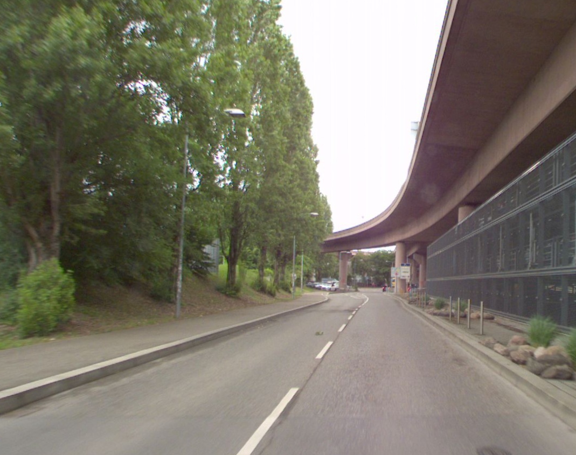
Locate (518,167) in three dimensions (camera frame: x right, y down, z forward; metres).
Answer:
(13.23, -3.46, 28.51)

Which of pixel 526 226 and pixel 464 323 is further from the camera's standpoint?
pixel 526 226

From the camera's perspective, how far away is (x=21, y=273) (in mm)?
18411

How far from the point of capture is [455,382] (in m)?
7.42

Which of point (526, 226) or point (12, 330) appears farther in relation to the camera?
point (526, 226)

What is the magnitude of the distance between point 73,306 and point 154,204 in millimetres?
6505

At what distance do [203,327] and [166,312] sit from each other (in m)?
8.14

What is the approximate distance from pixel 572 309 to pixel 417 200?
45.0 meters

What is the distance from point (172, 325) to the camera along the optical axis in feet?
57.4

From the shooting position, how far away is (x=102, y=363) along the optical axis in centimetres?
924

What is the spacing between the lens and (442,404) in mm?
6079

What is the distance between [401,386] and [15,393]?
498cm

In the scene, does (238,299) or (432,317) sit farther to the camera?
(238,299)

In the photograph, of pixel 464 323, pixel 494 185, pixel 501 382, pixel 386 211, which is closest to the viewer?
pixel 501 382

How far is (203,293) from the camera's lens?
3232 centimetres

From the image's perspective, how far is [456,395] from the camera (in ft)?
21.7

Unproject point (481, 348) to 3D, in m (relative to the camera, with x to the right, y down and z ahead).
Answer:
(3.98, 2.42, 10.02)

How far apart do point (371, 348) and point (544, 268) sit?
8532 mm

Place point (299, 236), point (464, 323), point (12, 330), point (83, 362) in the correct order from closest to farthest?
point (83, 362)
point (12, 330)
point (464, 323)
point (299, 236)

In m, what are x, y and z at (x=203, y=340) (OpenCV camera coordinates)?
(-2.06, 2.89, 13.76)

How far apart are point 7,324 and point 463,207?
3487 centimetres

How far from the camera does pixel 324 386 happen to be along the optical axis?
296 inches

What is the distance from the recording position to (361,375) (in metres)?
8.35
